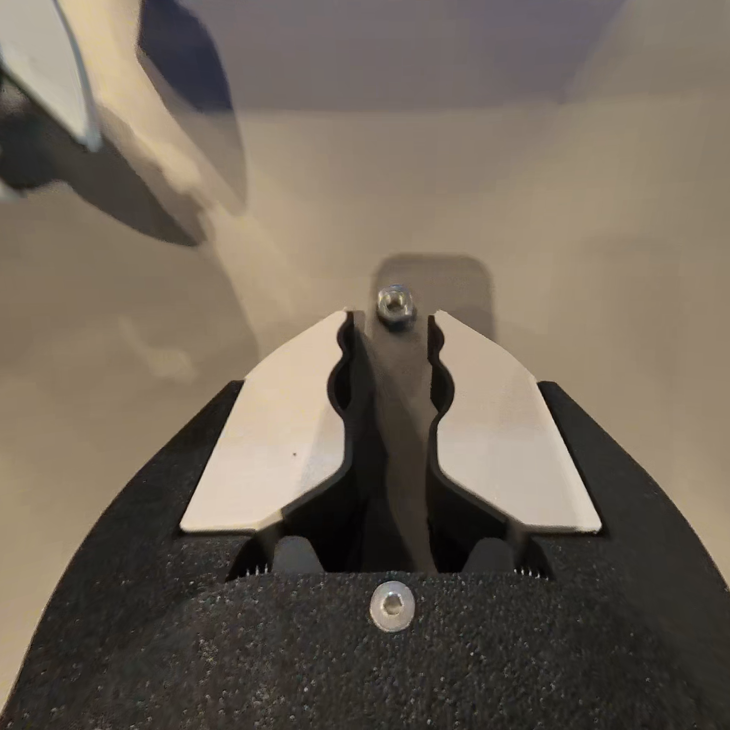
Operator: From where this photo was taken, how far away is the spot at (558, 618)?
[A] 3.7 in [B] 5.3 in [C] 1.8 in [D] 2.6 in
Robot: C
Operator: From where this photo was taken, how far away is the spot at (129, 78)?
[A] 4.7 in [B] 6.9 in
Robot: B
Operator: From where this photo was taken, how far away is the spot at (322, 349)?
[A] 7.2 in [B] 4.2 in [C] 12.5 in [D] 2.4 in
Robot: B
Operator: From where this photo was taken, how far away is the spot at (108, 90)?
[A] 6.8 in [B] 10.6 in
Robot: A
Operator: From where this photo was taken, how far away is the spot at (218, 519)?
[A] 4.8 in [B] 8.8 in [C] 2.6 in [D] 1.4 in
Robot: C
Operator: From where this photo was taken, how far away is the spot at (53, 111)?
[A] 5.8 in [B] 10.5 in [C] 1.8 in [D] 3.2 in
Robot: D
